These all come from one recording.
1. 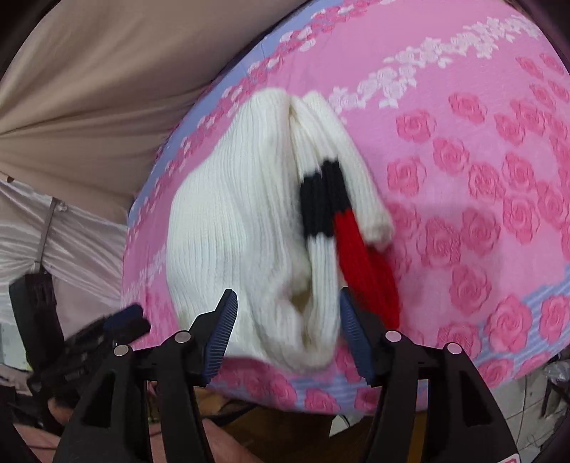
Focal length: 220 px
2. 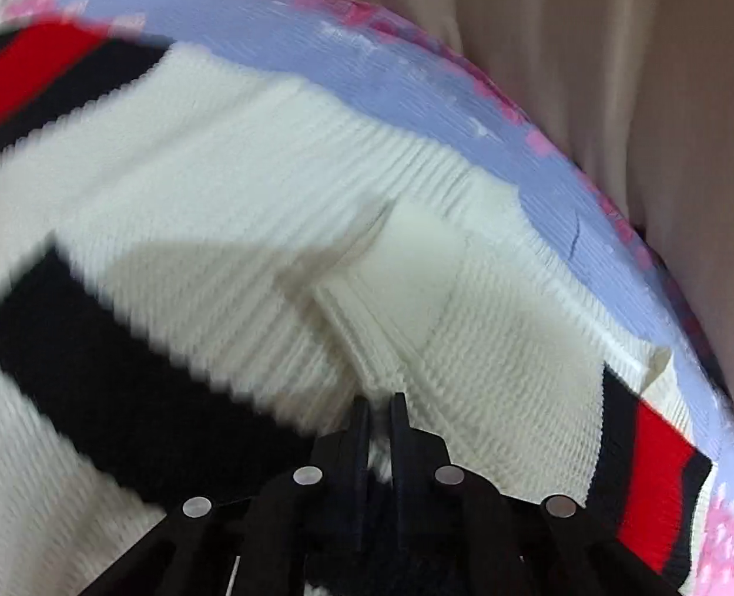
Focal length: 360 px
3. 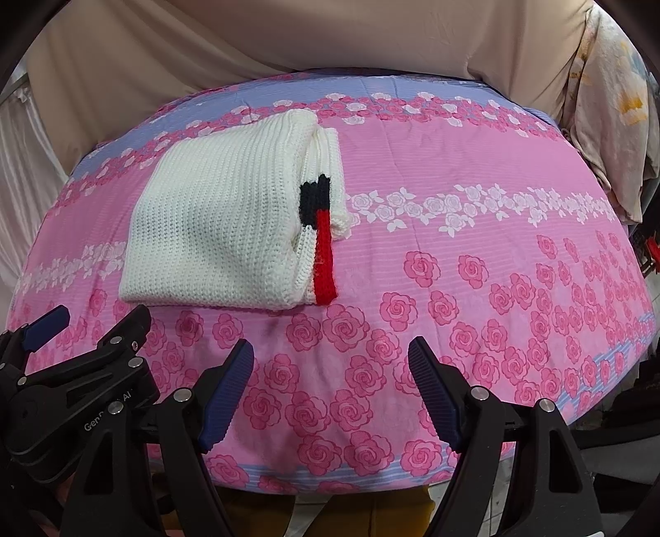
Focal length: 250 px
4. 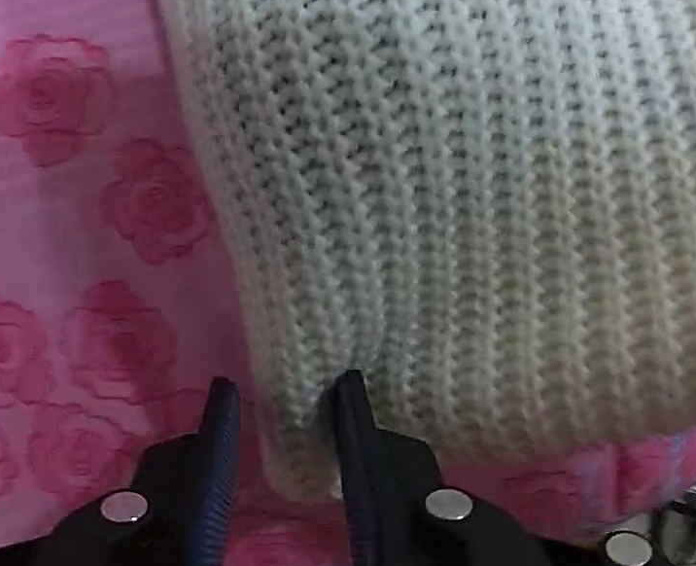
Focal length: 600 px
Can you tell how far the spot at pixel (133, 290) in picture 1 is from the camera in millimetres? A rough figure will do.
596 mm

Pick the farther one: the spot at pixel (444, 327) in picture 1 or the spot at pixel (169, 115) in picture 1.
the spot at pixel (169, 115) in picture 1

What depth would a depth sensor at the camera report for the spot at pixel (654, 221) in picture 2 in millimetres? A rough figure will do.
292 mm

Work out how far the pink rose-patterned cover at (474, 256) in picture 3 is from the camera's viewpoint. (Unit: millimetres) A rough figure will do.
237 mm

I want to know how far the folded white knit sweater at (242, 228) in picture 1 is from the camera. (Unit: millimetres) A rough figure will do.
153 mm

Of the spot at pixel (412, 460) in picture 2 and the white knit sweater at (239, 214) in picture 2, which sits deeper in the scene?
the white knit sweater at (239, 214) in picture 2

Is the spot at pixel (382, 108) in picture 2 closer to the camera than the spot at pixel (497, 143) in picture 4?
nope

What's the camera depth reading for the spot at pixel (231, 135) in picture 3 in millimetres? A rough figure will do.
256 mm

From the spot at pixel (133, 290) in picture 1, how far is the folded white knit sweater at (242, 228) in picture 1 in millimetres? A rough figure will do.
682 mm

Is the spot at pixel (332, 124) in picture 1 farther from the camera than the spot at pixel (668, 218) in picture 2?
nope

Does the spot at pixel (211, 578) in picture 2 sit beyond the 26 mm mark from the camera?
yep

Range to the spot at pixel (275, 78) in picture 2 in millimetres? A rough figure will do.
184 mm

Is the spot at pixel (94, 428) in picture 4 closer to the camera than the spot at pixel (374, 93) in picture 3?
yep

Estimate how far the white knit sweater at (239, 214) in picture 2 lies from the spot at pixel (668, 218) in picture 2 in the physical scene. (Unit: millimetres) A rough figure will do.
393 mm

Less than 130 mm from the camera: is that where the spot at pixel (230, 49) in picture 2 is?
nope

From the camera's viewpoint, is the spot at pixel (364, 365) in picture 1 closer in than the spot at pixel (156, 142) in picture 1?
yep

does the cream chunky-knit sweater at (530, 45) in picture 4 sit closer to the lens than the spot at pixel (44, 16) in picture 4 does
yep

